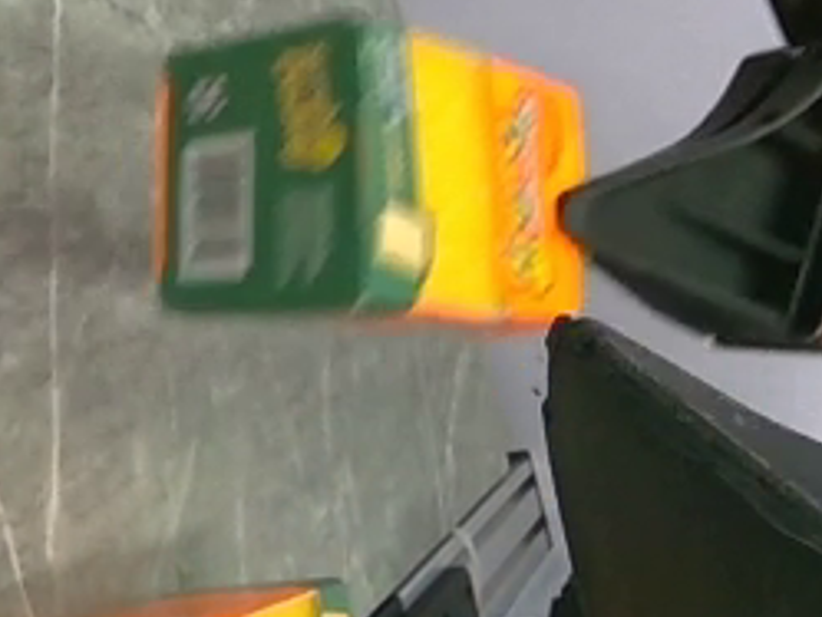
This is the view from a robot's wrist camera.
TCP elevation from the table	19.0 cm
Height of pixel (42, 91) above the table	0.0 cm
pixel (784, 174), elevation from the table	23.7 cm
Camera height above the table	26.6 cm
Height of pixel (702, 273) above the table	20.9 cm
